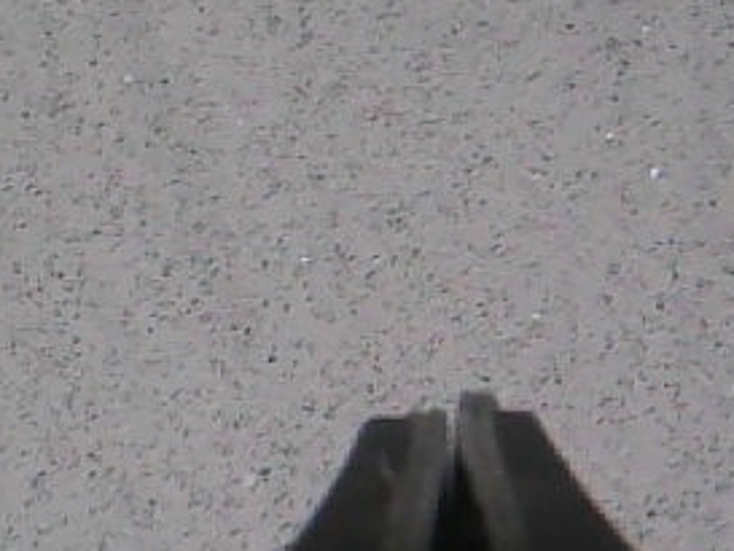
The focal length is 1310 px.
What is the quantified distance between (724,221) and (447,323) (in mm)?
89

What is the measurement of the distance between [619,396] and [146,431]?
0.138 meters

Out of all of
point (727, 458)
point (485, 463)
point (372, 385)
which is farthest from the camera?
point (372, 385)

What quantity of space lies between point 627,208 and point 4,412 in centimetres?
19.8

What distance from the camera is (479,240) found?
407 millimetres

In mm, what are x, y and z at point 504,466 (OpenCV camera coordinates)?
(11, 15, 108)

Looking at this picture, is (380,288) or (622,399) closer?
(622,399)

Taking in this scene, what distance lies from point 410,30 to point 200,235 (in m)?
0.104

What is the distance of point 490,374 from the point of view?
15.02 inches

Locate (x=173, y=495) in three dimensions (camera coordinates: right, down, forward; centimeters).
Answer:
(-5.4, 6.2, 38.1)

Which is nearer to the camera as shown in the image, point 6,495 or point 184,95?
point 6,495

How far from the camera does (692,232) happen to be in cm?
39.3

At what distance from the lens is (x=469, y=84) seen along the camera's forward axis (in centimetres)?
44.0

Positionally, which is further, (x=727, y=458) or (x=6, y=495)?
(x=6, y=495)

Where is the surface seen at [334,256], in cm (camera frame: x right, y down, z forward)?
(-1.0, -0.6, 41.3)

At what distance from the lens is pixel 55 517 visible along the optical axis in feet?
1.264

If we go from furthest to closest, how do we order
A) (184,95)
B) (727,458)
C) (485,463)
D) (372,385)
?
(184,95) → (372,385) → (727,458) → (485,463)

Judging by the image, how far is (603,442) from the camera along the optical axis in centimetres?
36.4

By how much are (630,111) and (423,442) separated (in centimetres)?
32.5

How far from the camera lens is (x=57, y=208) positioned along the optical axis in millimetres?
445

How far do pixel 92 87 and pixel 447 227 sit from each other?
0.146 meters

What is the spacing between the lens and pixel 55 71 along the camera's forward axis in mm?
480

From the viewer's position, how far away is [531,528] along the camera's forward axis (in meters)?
0.097
